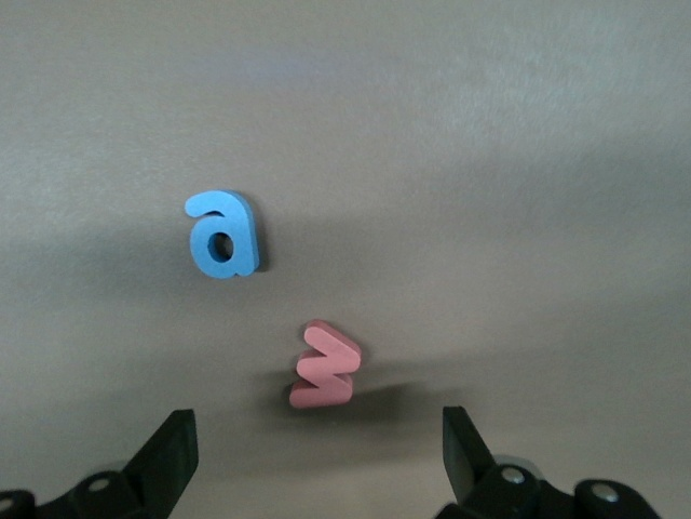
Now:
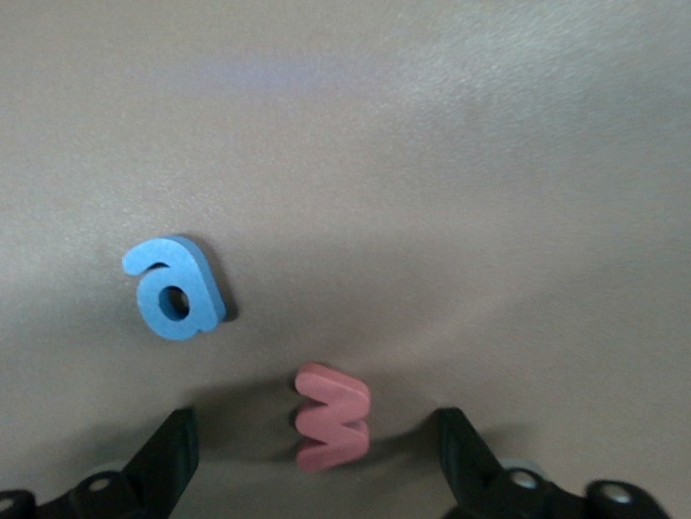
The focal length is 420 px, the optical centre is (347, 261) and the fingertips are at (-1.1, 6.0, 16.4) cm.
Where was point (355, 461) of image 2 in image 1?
[339, 404]
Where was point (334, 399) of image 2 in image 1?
[332, 352]
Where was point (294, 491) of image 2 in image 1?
[281, 422]
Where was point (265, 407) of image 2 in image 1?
[274, 347]
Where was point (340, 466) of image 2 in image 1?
[326, 406]
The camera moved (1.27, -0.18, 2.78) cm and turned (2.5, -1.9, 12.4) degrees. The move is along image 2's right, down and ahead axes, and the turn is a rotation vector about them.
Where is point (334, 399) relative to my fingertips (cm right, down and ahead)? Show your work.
Match in image 1: (332, 352)
Lens distortion: small
Corrected for the turn = (332, 352) rotated by (-2.5, 1.9, -12.4) degrees = (368, 371)
Shift in x = 368 - 334 = 34 px
Pixels from centre = 368 - 347 = 21 px
Depth = (focal length * move right - pixels from centre * move ahead) / shift = (420 * 1.27 - 21 * 2.78) / 34 = (533.4 - 58.38) / 34 = 475.02 / 34 = 14.0 cm
Right of the camera = (x - centre x) * depth / focal length = (334 - 347) * 14.0 / 420 = -0.4 cm
Down from the camera = (y - centre y) * depth / focal length = (399 - 261) * 14.0 / 420 = 4.6 cm
From the fingertips = (right, down, depth) - fingertips = (-0.4, 4.6, 14.0) - (-1.1, 6.0, 16.4) = (0.7, -1.4, -2.4) cm
Between the fingers? maybe
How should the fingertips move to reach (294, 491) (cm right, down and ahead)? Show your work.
Match in image 1: (281, 422)
Lens distortion: small
Corrected for the turn = (281, 422) rotated by (-2.5, 1.9, -12.4) degrees = (333, 452)
Shift in x = 333 - 294 = 39 px
Pixels from centre = 333 - 347 = -14 px
Depth = (focal length * move right - pixels from centre * move ahead) / shift = (420 * 1.27 - (-14) * 2.78) / 39 = (533.4 - (-38.92)) / 39 = 572.32 / 39 = 14.7 cm
Right of the camera = (x - centre x) * depth / focal length = (294 - 347) * 14.7 / 420 = -1.9 cm
Down from the camera = (y - centre y) * depth / focal length = (491 - 261) * 14.7 / 420 = 8.1 cm
From the fingertips = (right, down, depth) - fingertips = (-1.9, 8.1, 14.7) - (-1.1, 6.0, 16.4) = (-0.8, 2.1, -1.7) cm
Between the fingers? no
